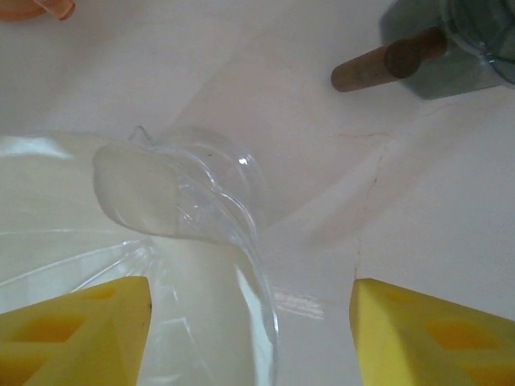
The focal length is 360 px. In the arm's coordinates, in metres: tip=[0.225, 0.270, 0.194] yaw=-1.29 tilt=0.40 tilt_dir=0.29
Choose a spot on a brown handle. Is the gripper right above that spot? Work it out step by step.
Brown handle: pixel (385, 60)
Where the gripper would land: (250, 195)
Error right in the picture ≈ 0.065 m
Error up in the picture ≈ 0.081 m
Picture right, in the arm's axes = (cos(yaw), sin(yaw)) = (cos(-1.29), sin(-1.29)) = (0.277, -0.961)
Picture up, in the arm's axes = (-sin(yaw), cos(yaw)) = (0.961, 0.277)
Move = error right · picture right + error up · picture up = 0.065 · (0.277, -0.961) + 0.081 · (0.961, 0.277) = (0.096, -0.040) m
Target = tip + move = (0.225, 0.270) + (0.096, -0.040) = (0.321, 0.230) m
Length of the move = √(0.096² + (-0.040)²) = 0.104 m
Lined up (within 0.02 m)? 0.104 ≥ 0.02, so no
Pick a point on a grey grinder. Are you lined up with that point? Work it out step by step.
Grey grinder: pixel (489, 23)
Where the gripper would land: (250, 195)
Error right in the picture ≈ 0.110 m
Error up in the picture ≈ 0.097 m
Picture right, in the arm's axes = (cos(yaw), sin(yaw)) = (cos(-1.29), sin(-1.29)) = (0.277, -0.961)
Picture up, in the arm's axes = (-sin(yaw), cos(yaw)) = (0.961, 0.277)
Move = error right · picture right + error up · picture up = 0.110 · (0.277, -0.961) + 0.097 · (0.961, 0.277) = (0.124, -0.079) m
Target = tip + move = (0.225, 0.270) + (0.124, -0.079) = (0.349, 0.191) m
Length of the move = √(0.124² + (-0.079)²) = 0.147 m
Lined up (within 0.02 m)? 0.147 ≥ 0.02, so no
